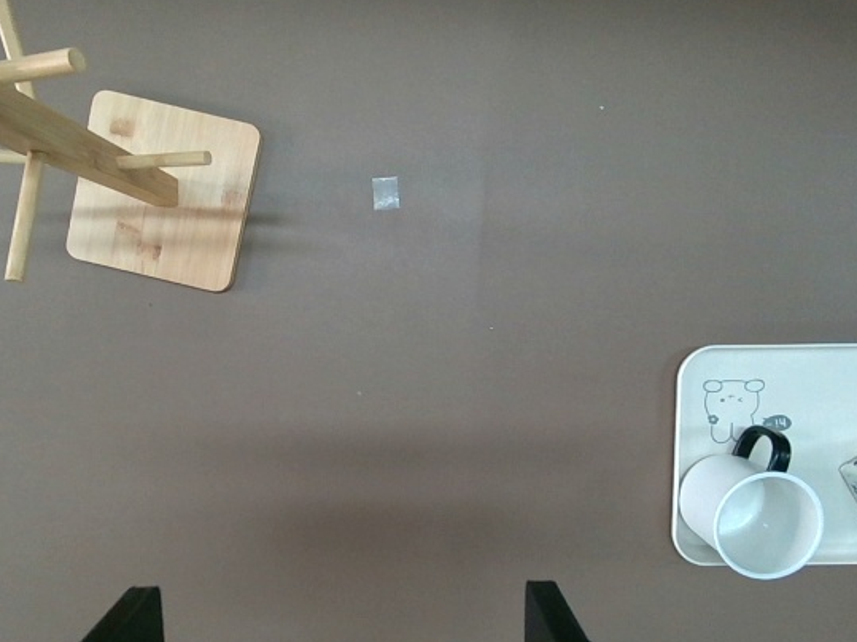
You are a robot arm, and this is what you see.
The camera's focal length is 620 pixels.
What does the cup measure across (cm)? 9.2 cm
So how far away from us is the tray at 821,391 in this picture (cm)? 59.1 cm
